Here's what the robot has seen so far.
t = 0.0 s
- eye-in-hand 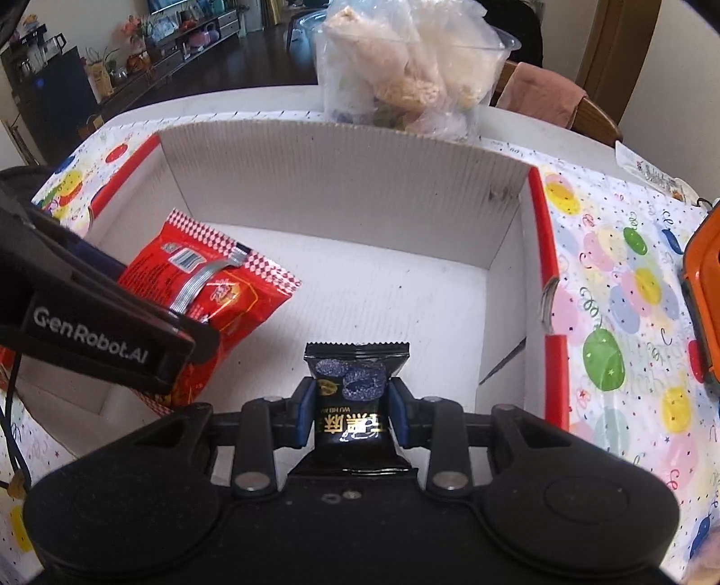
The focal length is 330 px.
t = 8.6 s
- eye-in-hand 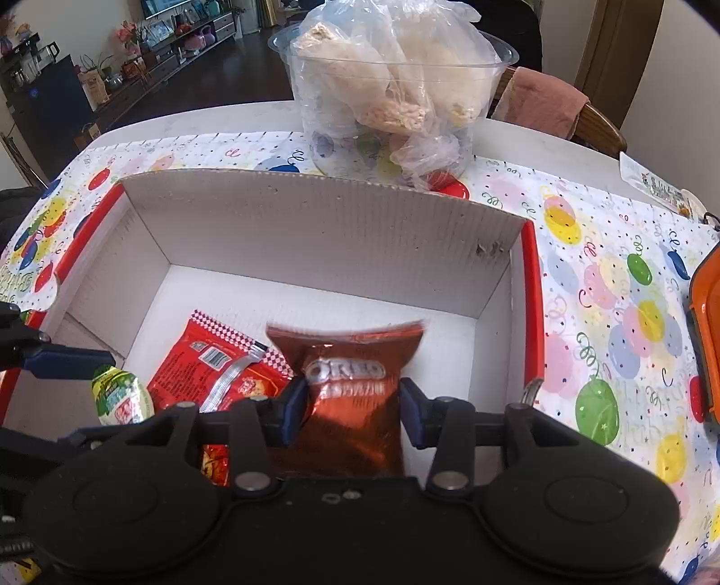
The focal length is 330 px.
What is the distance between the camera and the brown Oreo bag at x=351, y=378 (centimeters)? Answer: 13.3
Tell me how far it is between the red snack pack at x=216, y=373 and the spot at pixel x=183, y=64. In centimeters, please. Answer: 355.2
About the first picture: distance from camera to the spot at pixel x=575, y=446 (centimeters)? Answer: 6.0
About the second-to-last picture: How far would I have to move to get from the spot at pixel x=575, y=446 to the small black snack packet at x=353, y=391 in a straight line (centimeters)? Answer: 8.9
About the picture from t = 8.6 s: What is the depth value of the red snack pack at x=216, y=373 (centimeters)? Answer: 20.0
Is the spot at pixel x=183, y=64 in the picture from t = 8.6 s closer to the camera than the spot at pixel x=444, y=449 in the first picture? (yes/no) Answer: no
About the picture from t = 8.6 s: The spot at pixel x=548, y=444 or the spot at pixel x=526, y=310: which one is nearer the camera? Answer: spot at pixel x=548, y=444
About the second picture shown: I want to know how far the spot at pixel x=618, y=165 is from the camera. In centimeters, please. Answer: 36.7
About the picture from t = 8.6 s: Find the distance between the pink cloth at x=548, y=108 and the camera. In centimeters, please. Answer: 47.3
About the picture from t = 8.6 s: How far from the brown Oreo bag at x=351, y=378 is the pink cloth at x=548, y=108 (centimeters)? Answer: 64.5
